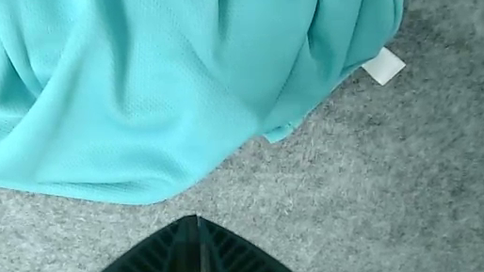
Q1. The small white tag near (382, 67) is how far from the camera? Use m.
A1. I'd estimate 0.177 metres.

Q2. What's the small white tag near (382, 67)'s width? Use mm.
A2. That'd be about 13 millimetres.

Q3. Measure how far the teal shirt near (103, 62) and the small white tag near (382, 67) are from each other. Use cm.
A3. About 11.3 centimetres.

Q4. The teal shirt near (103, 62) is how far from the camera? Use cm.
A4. The depth is 15.8 centimetres.

